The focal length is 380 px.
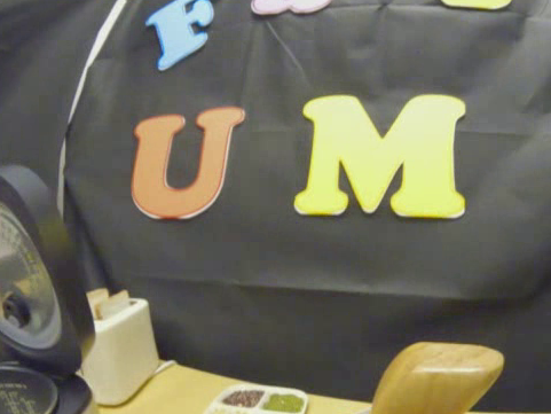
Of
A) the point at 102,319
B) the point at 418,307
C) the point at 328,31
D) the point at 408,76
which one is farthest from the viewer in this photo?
the point at 328,31

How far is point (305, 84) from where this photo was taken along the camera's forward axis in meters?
0.810

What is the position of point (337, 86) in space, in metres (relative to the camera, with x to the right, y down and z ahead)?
(0.120, -0.311, 0.786)

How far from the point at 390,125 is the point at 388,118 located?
0.062 ft

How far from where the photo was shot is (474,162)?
25.59 inches

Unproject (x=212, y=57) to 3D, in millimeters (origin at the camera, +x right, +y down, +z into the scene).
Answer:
(-194, -453, 907)

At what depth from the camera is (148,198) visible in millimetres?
890

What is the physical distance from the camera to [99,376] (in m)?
0.505

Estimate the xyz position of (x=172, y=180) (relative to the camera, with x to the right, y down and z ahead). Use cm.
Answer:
(-25.6, -8.0, 88.1)

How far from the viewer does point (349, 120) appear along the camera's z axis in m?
0.759

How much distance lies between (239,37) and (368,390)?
101.9 centimetres

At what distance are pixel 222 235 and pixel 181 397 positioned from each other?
0.392 m

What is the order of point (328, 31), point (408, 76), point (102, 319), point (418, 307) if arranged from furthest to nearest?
point (328, 31), point (408, 76), point (418, 307), point (102, 319)

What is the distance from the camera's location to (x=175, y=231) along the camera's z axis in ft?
2.784

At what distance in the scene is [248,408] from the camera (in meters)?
0.516

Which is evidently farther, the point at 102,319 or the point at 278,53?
the point at 278,53

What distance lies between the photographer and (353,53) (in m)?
0.779

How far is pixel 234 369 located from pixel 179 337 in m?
0.160

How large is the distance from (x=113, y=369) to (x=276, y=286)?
0.385m

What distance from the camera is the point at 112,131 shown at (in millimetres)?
961

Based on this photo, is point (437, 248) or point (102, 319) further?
point (437, 248)

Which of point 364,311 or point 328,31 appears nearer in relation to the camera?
point 364,311

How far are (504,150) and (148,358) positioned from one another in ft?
2.817
